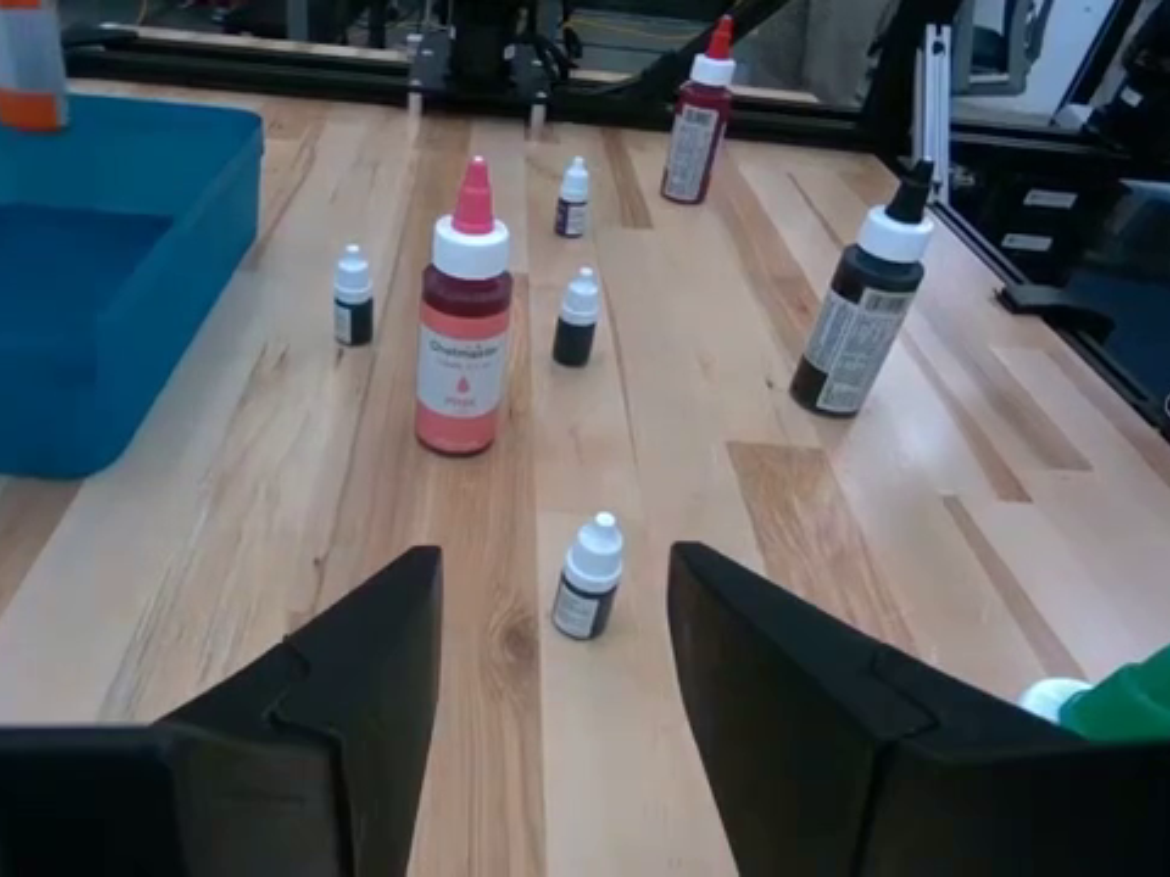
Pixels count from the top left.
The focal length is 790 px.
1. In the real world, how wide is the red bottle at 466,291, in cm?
3.2 centimeters.
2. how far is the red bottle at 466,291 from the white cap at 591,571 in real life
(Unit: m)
0.111 meters.
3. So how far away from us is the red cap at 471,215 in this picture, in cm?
28.2 centimeters.
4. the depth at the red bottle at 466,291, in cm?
29.0 centimeters.
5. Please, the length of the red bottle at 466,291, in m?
0.118 meters.
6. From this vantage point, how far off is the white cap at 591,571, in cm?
25.1 centimeters.
